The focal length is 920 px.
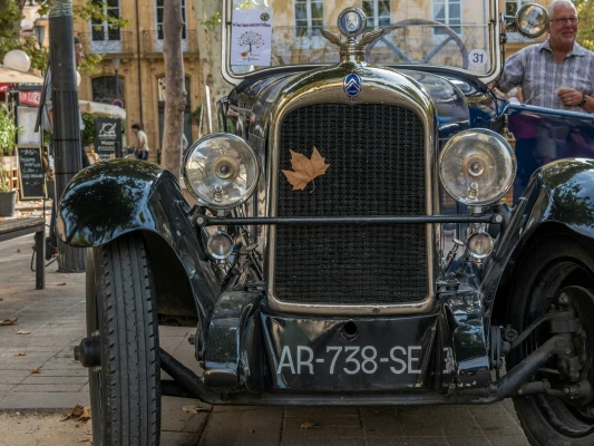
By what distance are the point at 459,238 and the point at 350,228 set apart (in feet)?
2.12

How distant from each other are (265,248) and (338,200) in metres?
0.32

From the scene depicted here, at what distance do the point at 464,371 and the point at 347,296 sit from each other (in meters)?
0.51

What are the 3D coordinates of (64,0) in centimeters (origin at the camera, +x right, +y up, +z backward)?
(-209, 200, -841)

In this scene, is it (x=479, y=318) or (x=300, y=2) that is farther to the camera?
(x=300, y=2)

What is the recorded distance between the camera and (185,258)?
3366 mm

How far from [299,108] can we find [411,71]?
1109 millimetres

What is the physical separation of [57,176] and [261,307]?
18.0 feet

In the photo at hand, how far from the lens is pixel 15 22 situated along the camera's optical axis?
20045 mm

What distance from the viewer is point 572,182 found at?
3.23 metres

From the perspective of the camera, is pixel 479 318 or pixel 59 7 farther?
pixel 59 7

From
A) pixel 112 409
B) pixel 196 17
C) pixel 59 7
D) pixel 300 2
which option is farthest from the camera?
pixel 196 17

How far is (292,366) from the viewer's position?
3178 millimetres

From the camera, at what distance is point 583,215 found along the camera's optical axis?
3102 millimetres

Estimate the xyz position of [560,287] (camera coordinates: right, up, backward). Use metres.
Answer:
(1.01, -0.25, -3.49)

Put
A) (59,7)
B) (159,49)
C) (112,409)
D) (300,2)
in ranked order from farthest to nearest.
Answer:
1. (159,49)
2. (59,7)
3. (300,2)
4. (112,409)

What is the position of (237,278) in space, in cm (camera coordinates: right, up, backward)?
(-23, -21, -355)

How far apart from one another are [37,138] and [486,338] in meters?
14.6

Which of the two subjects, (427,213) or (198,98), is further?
(198,98)

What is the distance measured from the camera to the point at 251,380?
3.16m

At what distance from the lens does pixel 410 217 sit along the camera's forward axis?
10.6ft

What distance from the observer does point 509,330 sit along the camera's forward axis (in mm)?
3499

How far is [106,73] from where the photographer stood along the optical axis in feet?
132
